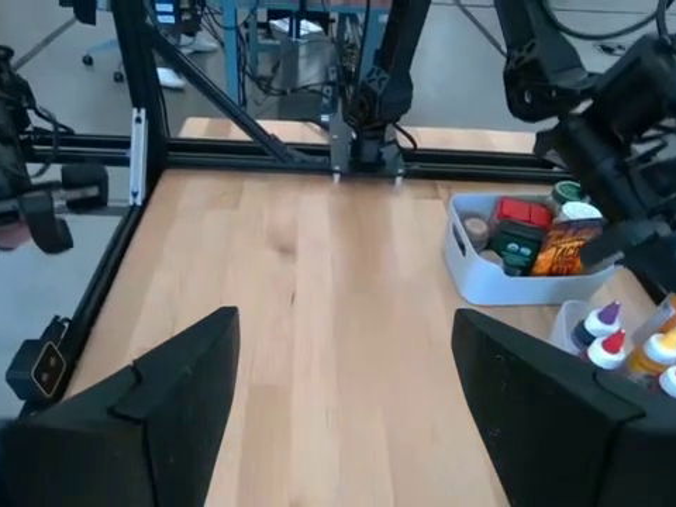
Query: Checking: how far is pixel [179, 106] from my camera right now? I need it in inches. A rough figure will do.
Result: 106 inches
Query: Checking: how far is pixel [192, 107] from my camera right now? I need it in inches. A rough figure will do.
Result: 106 inches
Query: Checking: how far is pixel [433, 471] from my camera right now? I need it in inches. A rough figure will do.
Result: 17 inches
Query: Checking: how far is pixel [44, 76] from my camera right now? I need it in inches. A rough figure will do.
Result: 110 inches
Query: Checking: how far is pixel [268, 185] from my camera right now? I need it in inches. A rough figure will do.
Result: 30 inches
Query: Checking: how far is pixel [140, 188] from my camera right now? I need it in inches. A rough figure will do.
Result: 27 inches
